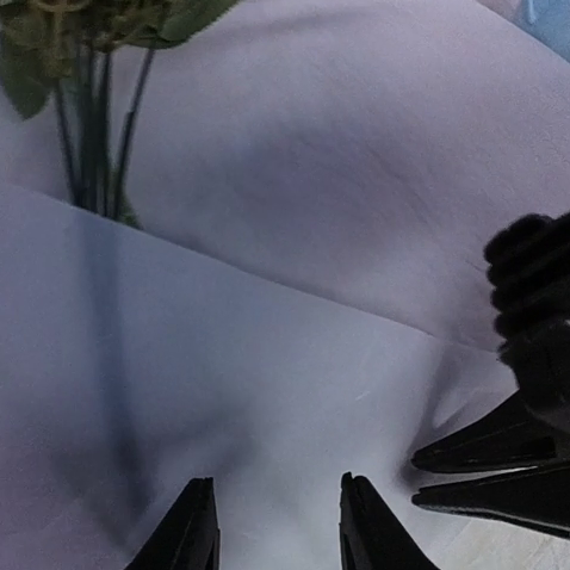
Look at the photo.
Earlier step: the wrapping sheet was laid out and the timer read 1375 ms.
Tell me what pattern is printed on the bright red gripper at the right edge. That gripper is black, not red.
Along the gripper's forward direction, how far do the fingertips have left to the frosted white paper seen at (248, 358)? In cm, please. 5.5
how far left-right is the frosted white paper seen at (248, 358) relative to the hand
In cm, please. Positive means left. 0.9
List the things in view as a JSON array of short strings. ["green plant stems and leaves", "pale translucent wrapping sheet", "black gripper at the right", "black gripper fingertips at the bottom", "light blue object in the top right corner"]
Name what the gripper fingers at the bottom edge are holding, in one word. Nothing
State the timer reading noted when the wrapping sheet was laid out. The timer read 1375 ms.
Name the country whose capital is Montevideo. Montevideo is the capital of Uruguay.
